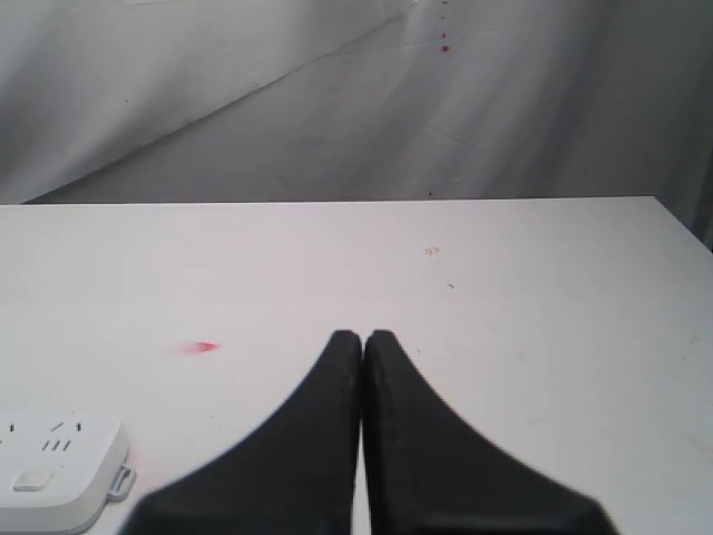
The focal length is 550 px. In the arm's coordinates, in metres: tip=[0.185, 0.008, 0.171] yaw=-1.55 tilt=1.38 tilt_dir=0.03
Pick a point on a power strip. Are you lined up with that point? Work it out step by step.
Power strip: at (62, 467)
Spot straight below the gripper: below the picture
Offset right in the picture ≈ -0.170 m
Offset up in the picture ≈ 0.115 m
Picture right, in the arm's axes = (cos(yaw), sin(yaw)) = (cos(-1.55), sin(-1.55)) = (0.021, -1.000)
Picture up, in the arm's axes = (-sin(yaw), cos(yaw)) = (1.000, 0.021)
Move = offset right · picture right + offset up · picture up = -0.170 · (0.021, -1.000) + 0.115 · (1.000, 0.021) = (0.111, 0.172) m
Goal = tip + move = (0.185, 0.008) + (0.111, 0.172) = (0.296, 0.180) m
Distance to move = √(0.111² + 0.172²) = 0.205 m
Lined up (within 0.02 m)? 0.205 ≥ 0.02, so no
